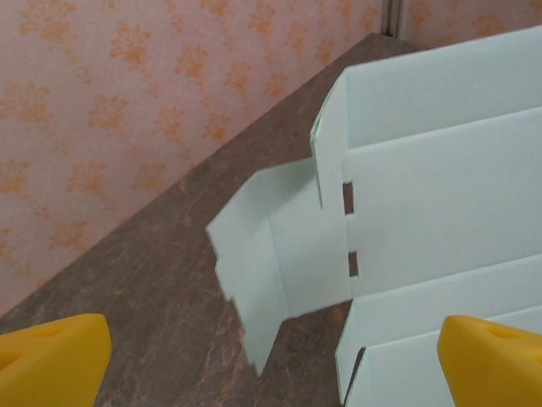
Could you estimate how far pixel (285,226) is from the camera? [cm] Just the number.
16.1
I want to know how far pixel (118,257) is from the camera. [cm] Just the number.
51.4
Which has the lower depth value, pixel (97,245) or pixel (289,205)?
pixel (289,205)
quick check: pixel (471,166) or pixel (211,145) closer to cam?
pixel (471,166)
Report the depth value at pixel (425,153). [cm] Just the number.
16.3
